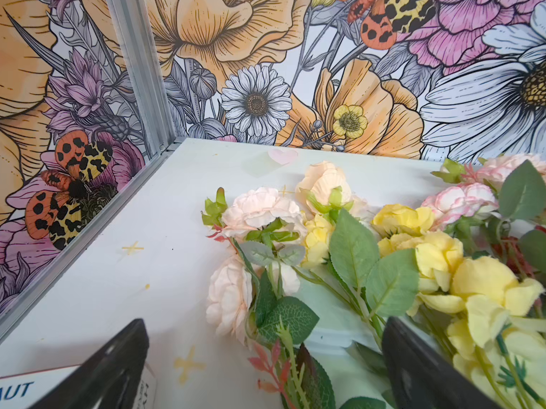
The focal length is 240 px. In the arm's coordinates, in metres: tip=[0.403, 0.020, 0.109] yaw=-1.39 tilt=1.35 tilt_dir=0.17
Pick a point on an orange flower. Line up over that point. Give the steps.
Orange flower: at (371, 120)
Where the gripper would land: (266, 402)
Gap right in the picture: about 0.174 m
Gap up in the picture: about 0.339 m
Picture right, in the arm's axes = (cos(yaw), sin(yaw)) = (cos(-1.39), sin(-1.39)) = (0.180, -0.984)
Picture up, in the arm's axes = (-sin(yaw), cos(yaw)) = (0.984, 0.180)
Move = gap right * picture right + gap up * picture up = 0.174 * (0.180, -0.984) + 0.339 * (0.984, 0.180) = (0.365, -0.110) m
New position = tip + move = (0.403, 0.020) + (0.365, -0.110) = (0.768, -0.090) m
Length of the move = sqrt(0.365^2 + (-0.110)^2) = 0.381 m
Lined up before the move (within 0.02 m)? 0.381 >= 0.02, so no
